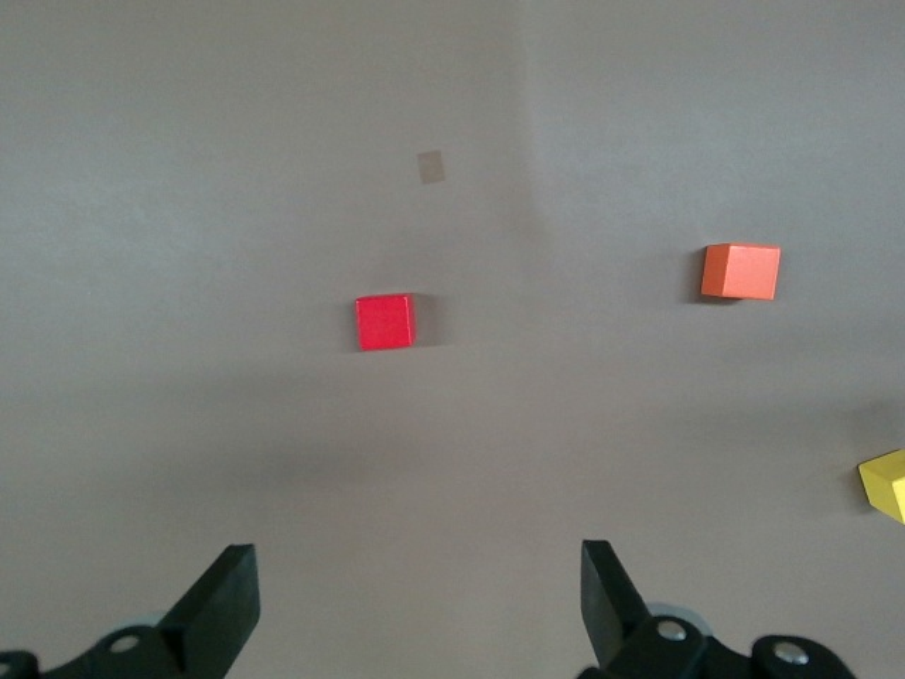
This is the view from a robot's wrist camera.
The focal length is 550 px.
If the photo is trimmed a little at a time from the bottom, which of the red block located at (385, 314) or the yellow cube located at (881, 473) gets cut off first?

the yellow cube

Suppose the yellow cube located at (881, 473) gets carried past the orange cube located at (740, 269) to its far side. Would it go left or right across the image?

left

Seen from the camera, does reaching the red block located at (385, 314) from its left put the hand between the yellow cube located at (881, 473) and the red block located at (385, 314)?

no

If a crop box centered on the red block located at (385, 314) were slid until it was centered on the orange cube located at (740, 269), would it slide left or right?

right

